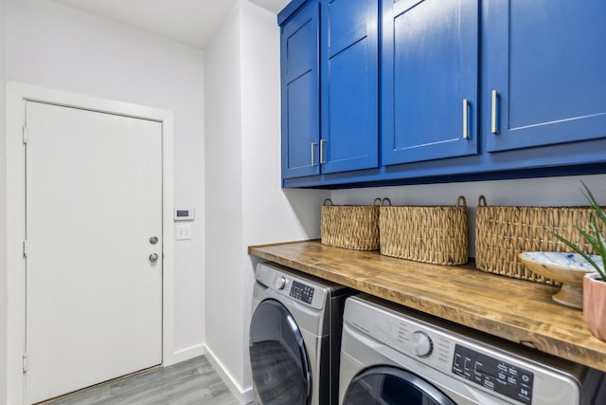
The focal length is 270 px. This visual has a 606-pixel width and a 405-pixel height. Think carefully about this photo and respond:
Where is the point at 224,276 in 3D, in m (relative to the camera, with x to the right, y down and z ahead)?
(-0.57, 0.53, 1.97)

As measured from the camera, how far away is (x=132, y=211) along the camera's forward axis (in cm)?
204

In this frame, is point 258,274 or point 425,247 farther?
point 258,274

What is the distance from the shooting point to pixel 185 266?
226 cm

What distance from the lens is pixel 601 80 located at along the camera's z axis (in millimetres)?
710

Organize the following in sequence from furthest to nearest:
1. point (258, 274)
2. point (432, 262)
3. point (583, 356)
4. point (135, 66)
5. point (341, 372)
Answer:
point (135, 66) > point (258, 274) > point (432, 262) > point (341, 372) > point (583, 356)

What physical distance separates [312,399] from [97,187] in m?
1.91

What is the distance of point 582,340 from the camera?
1.81 feet

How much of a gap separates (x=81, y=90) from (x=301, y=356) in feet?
7.18

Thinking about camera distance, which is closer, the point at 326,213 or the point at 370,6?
the point at 370,6

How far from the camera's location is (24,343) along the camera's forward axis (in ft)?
5.56

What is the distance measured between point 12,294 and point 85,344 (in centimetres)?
55

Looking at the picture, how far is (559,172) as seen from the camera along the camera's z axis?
0.99m

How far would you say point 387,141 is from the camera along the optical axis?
1.26 metres

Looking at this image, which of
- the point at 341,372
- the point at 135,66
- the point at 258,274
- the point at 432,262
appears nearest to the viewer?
the point at 341,372

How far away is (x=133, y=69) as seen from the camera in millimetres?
2053

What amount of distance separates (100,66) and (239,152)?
1.21 metres

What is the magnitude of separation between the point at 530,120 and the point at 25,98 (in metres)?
2.59

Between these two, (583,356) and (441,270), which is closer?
(583,356)

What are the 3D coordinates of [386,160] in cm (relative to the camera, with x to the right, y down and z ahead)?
(39, -19, 127)

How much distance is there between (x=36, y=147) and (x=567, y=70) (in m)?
2.61

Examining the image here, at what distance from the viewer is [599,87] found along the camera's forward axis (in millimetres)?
712

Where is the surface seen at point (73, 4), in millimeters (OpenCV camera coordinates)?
(-1537, -1325, 1824)
